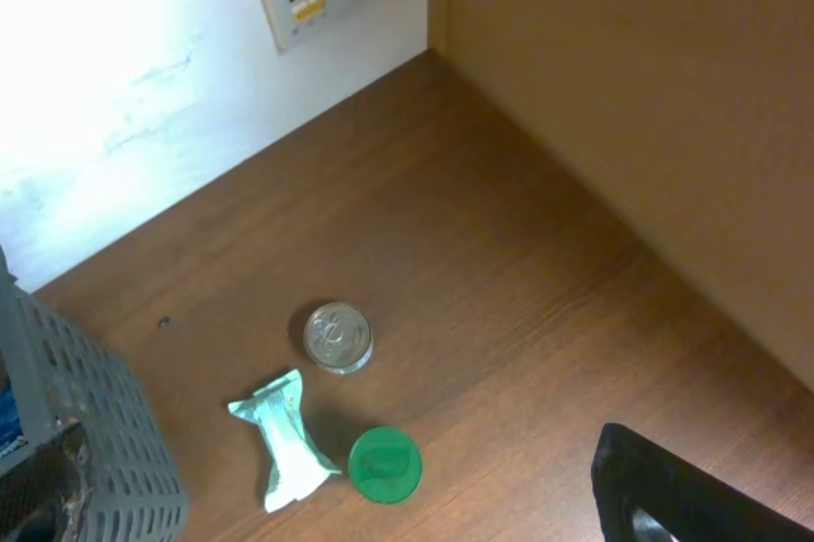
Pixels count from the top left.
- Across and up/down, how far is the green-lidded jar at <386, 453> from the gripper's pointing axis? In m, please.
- It's 0.034 meters right and 0.260 meters down in the gripper's frame.
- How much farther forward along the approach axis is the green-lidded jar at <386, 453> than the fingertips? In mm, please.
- The green-lidded jar at <386, 453> is 257 millimeters ahead.
